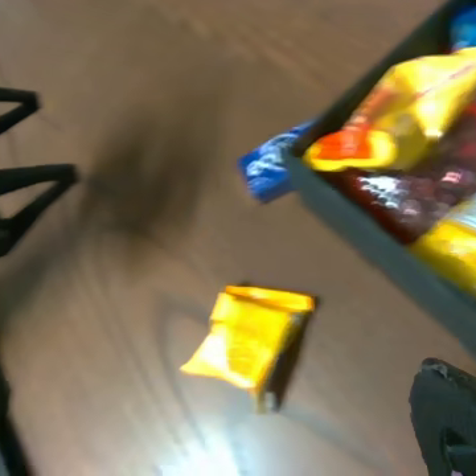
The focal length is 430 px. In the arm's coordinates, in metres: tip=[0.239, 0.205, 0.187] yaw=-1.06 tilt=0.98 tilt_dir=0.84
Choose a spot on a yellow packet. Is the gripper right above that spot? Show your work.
Yellow packet: at (253, 340)
Where the gripper would land: (342, 434)
Gap right in the picture ~ -0.044 m
Gap up in the picture ~ 0.054 m
Picture right, in the arm's axes = (cos(yaw), sin(yaw)) = (cos(-1.06), sin(-1.06)) = (0.489, -0.872)
Picture up, in the arm's axes = (-sin(yaw), cos(yaw)) = (0.872, 0.489)
Move = gap right * picture right + gap up * picture up = -0.044 * (0.489, -0.872) + 0.054 * (0.872, 0.489) = (0.026, 0.065) m
Target = tip + move = (0.239, 0.205) + (0.026, 0.065) = (0.265, 0.270) m
Distance to move = sqrt(0.026**2 + 0.065**2) = 0.070 m
Lined up (within 0.02 m)? 0.070 >= 0.02, so no
